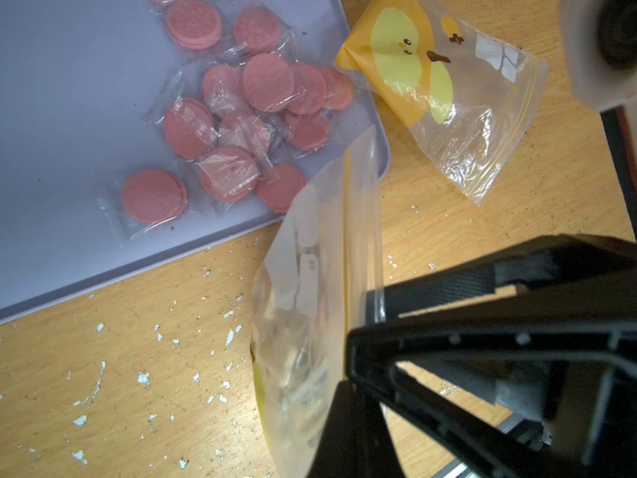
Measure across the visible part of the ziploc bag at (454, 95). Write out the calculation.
Actual span ~ 19.8 cm
Edges: (353, 30), (520, 139)
Span in pixels = sqrt((520 - 353)**2 + (139 - 30)**2) = 199 px
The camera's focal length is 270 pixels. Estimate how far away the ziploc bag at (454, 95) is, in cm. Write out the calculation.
Depth = focal length * actual span / span in pixels = 270 * 19.8 / 199 = 26.9 cm
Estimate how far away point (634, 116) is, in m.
0.068
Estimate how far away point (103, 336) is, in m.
0.222
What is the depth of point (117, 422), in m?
0.225
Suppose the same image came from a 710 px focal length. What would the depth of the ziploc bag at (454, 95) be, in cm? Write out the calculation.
Depth = focal length * actual span / span in pixels = 710 * 19.8 / 199 = 70.6 cm
